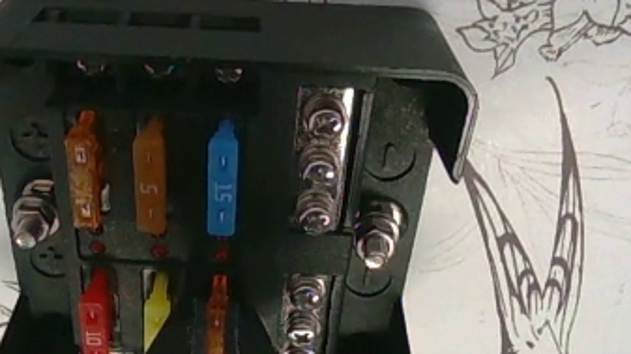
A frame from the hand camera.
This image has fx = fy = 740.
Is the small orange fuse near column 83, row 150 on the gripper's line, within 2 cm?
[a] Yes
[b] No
b
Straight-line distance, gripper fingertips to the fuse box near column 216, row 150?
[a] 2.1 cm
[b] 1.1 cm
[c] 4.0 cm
c
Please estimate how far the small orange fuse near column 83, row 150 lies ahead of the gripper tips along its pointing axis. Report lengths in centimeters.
1.1 cm
